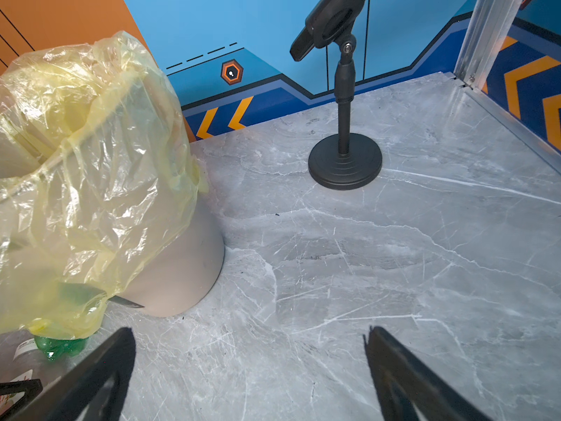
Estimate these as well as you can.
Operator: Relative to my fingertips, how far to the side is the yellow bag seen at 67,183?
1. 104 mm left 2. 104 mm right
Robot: 1. 104 mm left
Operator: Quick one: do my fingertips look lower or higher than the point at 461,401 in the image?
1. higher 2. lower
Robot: 1. higher
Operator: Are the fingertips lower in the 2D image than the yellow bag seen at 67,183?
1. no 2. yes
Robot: 2. yes
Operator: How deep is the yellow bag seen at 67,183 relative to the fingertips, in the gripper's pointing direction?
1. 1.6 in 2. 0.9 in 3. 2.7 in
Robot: 3. 2.7 in
